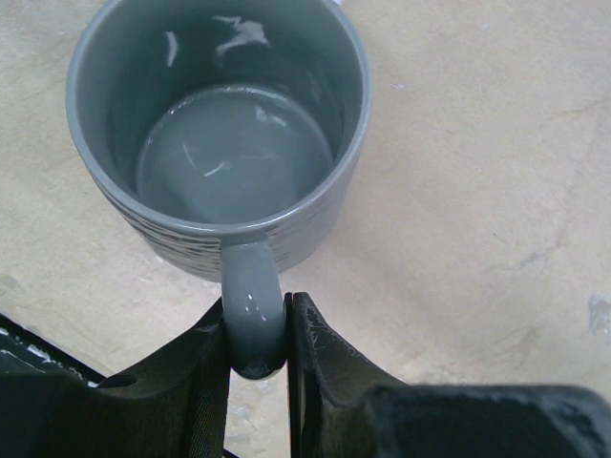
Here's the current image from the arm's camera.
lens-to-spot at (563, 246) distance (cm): 28.4
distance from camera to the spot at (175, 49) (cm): 14.7
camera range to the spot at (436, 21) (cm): 22.4
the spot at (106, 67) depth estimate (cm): 13.6
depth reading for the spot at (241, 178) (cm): 16.2
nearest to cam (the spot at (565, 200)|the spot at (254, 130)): spot at (254, 130)
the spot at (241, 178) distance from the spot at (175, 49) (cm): 5.3
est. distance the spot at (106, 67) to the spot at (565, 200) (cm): 27.8
